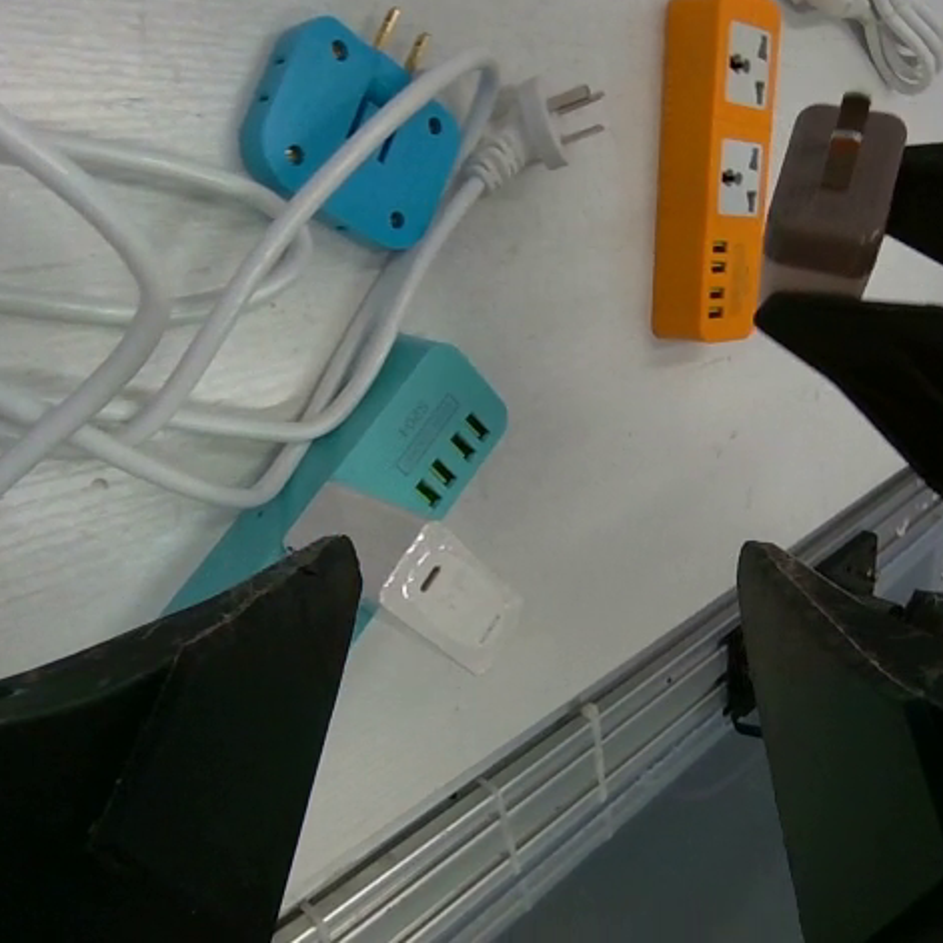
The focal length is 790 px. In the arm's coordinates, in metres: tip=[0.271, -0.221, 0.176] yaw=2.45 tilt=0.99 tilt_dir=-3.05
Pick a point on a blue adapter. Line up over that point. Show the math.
Blue adapter: pixel (329, 81)
Spot straight below the gripper: (204, 439)
Offset right in the image ≈ 0.041 m
Offset up in the image ≈ 0.110 m
Image right, in the arm's axes = (cos(yaw), sin(yaw)) = (cos(2.45), sin(2.45)) = (-0.770, 0.638)
Image up, in the arm's axes = (-sin(yaw), cos(yaw)) = (-0.638, -0.770)
Move = offset right × image right + offset up × image up = 0.041 × (-0.770, 0.638) + 0.110 × (-0.638, -0.770) = (-0.102, -0.059) m
Target = tip + move = (0.271, -0.221) + (-0.102, -0.059) = (0.169, -0.280) m
Distance to move = √((-0.102)² + (-0.059)²) = 0.118 m
Lined up before moving (within 0.02 m)? 0.118 ≥ 0.02, so no
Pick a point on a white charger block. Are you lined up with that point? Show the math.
White charger block: pixel (421, 573)
Spot straight below the gripper: (204, 439)
Offset right in the image ≈ 0.023 m
Offset up in the image ≈ -0.029 m
Image right, in the arm's axes = (cos(yaw), sin(yaw)) = (cos(2.45), sin(2.45)) = (-0.770, 0.638)
Image up, in the arm's axes = (-sin(yaw), cos(yaw)) = (-0.638, -0.770)
Move = offset right × image right + offset up × image up = 0.023 × (-0.770, 0.638) + (-0.029) × (-0.638, -0.770) = (0.001, 0.037) m
Target = tip + move = (0.271, -0.221) + (0.001, 0.037) = (0.272, -0.184) m
Distance to move = √(0.001² + 0.037²) = 0.037 m
Lined up (within 0.02 m)? 0.037 ≥ 0.02, so no
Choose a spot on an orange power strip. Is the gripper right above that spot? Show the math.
Orange power strip: pixel (719, 31)
Spot straight below the gripper: (204, 439)
Offset right in the image ≈ 0.223 m
Offset up in the image ≈ 0.156 m
Image right, in the arm's axes = (cos(yaw), sin(yaw)) = (cos(2.45), sin(2.45)) = (-0.770, 0.638)
Image up, in the arm's axes = (-sin(yaw), cos(yaw)) = (-0.638, -0.770)
Move = offset right × image right + offset up × image up = 0.223 × (-0.770, 0.638) + 0.156 × (-0.638, -0.770) = (-0.271, 0.022) m
Target = tip + move = (0.271, -0.221) + (-0.271, 0.022) = (0.000, -0.199) m
Distance to move = √((-0.271)² + 0.022²) = 0.272 m
Lined up (within 0.02 m)? 0.272 ≥ 0.02, so no
